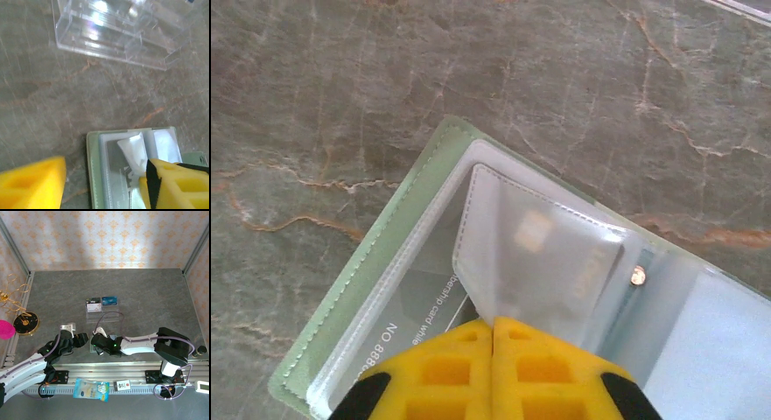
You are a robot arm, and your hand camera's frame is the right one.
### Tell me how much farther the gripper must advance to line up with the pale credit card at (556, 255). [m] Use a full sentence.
Along the gripper's pointing direction, the pale credit card at (556, 255) lies ahead of the fingertips by 0.019 meters.

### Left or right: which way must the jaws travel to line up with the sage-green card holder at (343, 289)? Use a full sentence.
To line up with the sage-green card holder at (343, 289), the gripper must shift left.

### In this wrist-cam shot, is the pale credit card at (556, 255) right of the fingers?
yes

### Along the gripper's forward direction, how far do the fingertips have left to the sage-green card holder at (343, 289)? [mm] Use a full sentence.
Only counting the approach direction, the sage-green card holder at (343, 289) is forward of the fingertip plane by 23 millimeters.

